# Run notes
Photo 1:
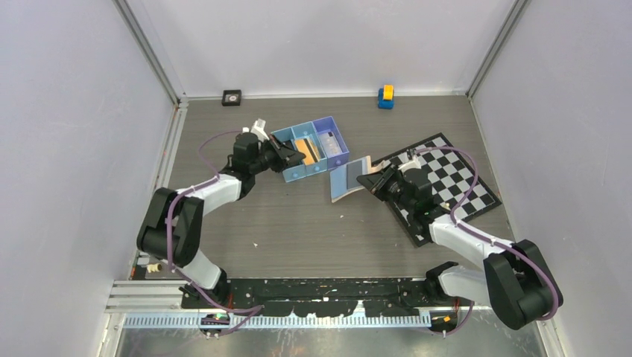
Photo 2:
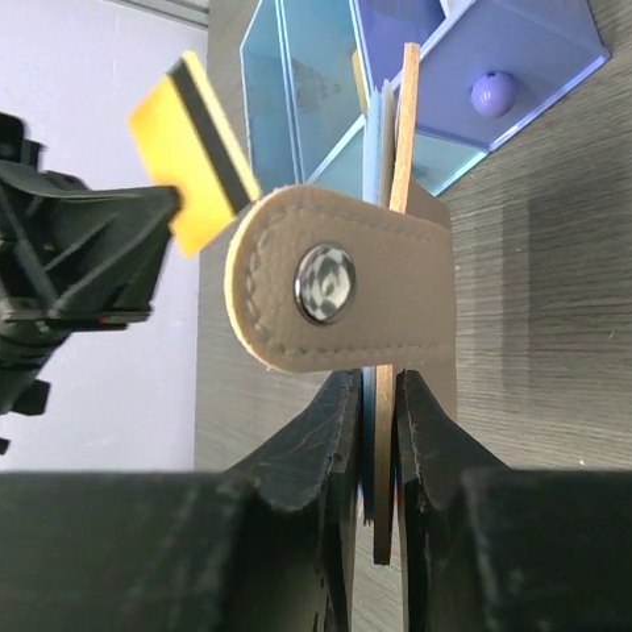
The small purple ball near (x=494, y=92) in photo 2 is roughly 2.0 cm across.
